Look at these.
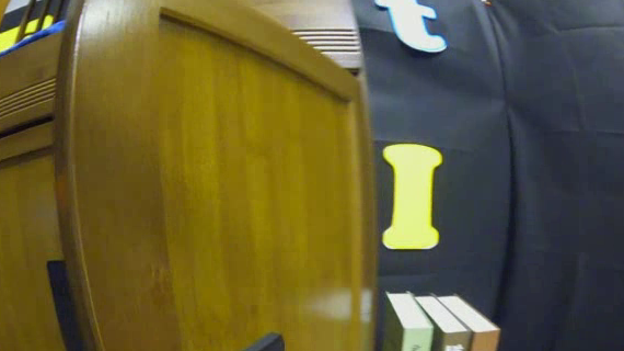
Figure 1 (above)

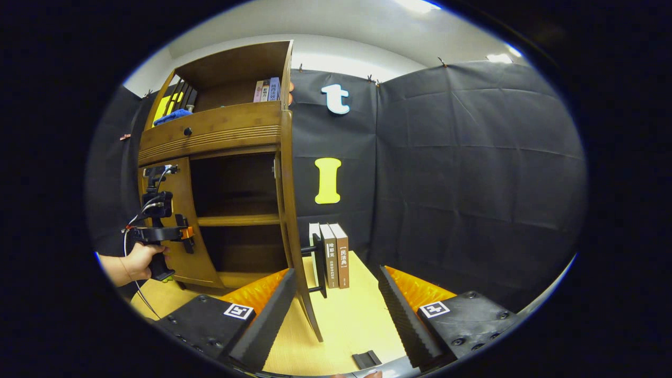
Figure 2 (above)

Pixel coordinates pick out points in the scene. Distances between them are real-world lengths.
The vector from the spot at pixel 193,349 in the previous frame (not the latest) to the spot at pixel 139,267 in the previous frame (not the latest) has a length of 56 mm.
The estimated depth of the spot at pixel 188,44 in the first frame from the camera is 153 mm.
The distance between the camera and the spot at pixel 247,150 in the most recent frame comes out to 407 mm.
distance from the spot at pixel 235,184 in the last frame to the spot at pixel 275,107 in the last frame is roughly 520 mm
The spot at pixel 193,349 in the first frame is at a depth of 128 mm.
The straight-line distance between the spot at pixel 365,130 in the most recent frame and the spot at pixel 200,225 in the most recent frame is 1168 mm.
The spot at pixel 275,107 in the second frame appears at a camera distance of 407 mm.
